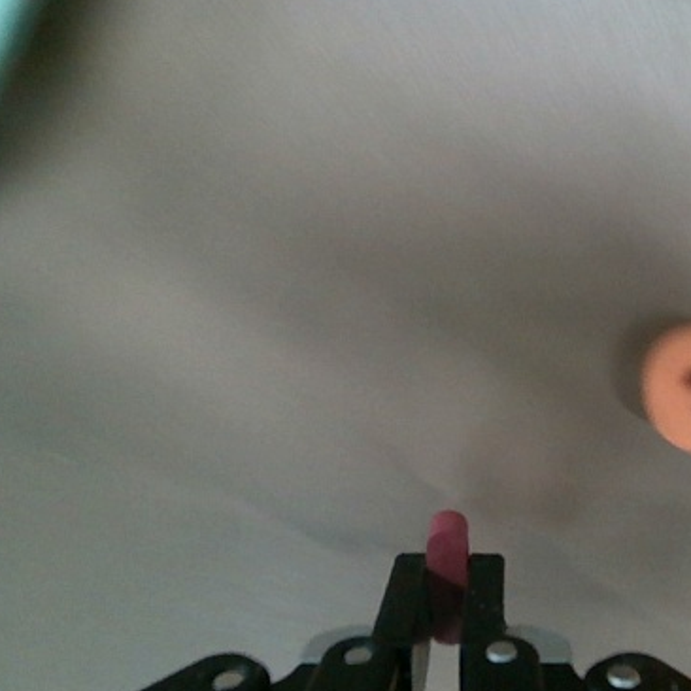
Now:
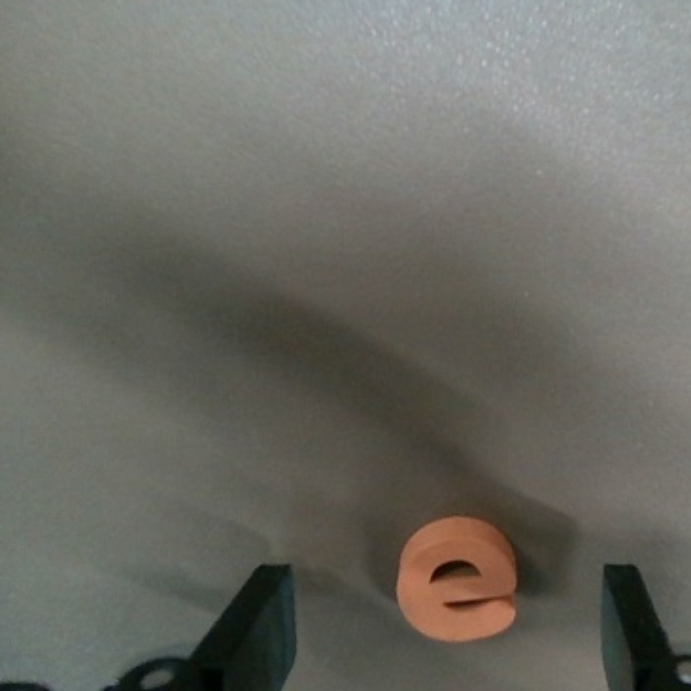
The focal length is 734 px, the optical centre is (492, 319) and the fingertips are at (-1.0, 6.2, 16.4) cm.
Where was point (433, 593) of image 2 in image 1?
[685, 402]
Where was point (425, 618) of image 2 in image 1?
[679, 430]
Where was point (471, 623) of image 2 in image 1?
out of view
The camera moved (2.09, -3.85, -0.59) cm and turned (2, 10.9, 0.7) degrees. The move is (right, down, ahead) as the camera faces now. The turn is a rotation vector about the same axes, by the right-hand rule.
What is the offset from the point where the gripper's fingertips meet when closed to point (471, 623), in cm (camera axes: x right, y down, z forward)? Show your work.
Match in image 1: out of view, so can't triangulate
Depth ~ 15.4 cm
Right of the camera = (x - centre x) * depth / focal length = (471 - 492) * 15.4 / 734 = -0.4 cm
Down from the camera = (y - centre y) * depth / focal length = (623 - 319) * 15.4 / 734 = 6.4 cm
Offset = (right, down, depth) - fingertips = (-0.4, 6.4, 15.4) - (-1.0, 6.2, 16.4) = (0.6, 0.2, -1.0) cm
Between the fingers? yes
